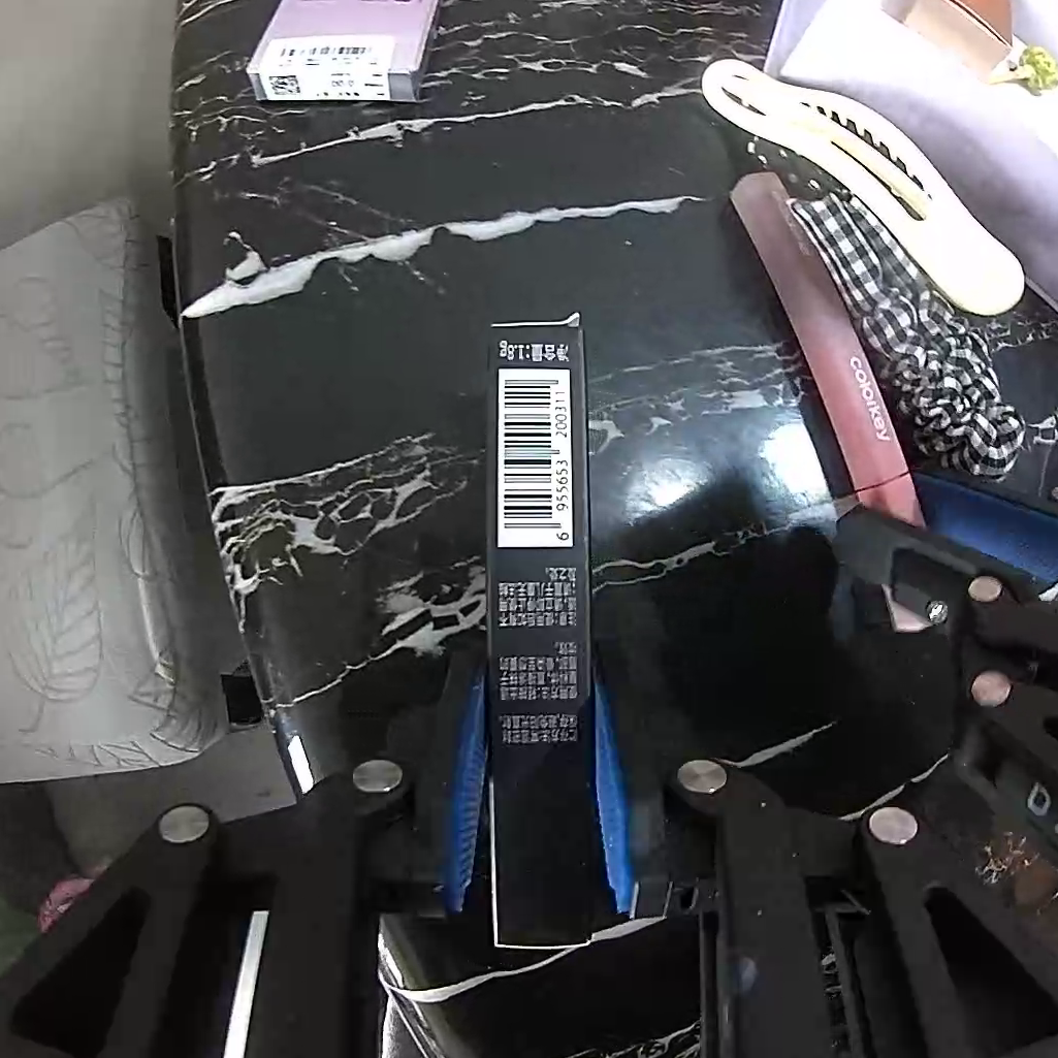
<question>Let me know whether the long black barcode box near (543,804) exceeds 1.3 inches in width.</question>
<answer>no</answer>
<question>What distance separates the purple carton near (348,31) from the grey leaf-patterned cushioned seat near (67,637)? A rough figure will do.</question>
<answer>My estimate is 17 inches.</answer>
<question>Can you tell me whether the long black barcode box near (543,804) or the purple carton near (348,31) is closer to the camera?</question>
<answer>The long black barcode box is nearer.</answer>
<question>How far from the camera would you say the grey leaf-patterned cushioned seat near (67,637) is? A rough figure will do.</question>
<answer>It's 14 inches away.</answer>
